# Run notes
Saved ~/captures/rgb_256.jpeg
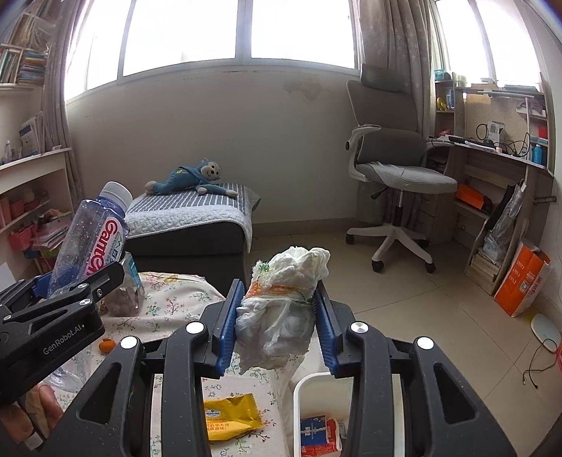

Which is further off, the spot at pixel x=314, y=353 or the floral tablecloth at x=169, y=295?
spot at pixel x=314, y=353
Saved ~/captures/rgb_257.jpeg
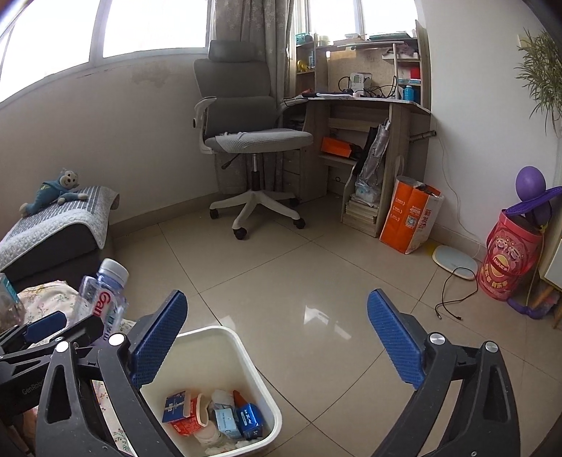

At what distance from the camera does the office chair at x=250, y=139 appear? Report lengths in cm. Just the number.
85.9
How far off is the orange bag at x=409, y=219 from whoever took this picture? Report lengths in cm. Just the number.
90.2
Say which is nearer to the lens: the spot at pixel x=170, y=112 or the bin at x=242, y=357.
bin at x=242, y=357
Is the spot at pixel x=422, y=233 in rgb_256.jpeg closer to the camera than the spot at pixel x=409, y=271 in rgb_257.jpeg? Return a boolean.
False
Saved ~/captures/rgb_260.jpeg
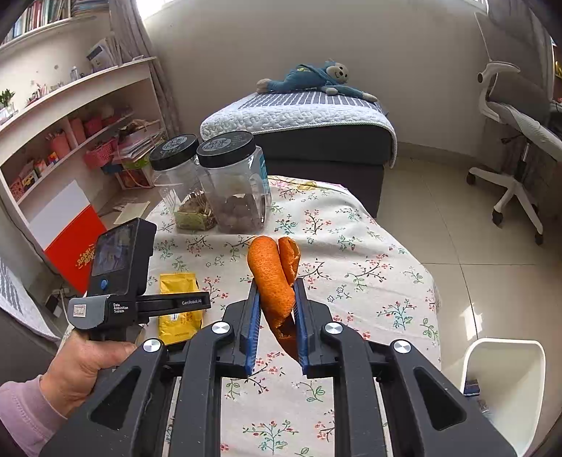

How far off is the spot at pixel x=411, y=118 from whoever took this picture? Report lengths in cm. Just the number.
92.8
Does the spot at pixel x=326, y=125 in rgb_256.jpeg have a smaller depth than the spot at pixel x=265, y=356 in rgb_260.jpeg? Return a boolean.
False
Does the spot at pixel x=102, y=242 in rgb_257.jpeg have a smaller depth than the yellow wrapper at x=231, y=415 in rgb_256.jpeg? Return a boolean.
False
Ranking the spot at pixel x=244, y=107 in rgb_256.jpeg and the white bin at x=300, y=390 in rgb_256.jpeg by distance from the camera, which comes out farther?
spot at pixel x=244, y=107 in rgb_256.jpeg
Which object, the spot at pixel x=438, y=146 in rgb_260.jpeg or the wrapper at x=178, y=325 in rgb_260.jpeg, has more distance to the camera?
spot at pixel x=438, y=146 in rgb_260.jpeg
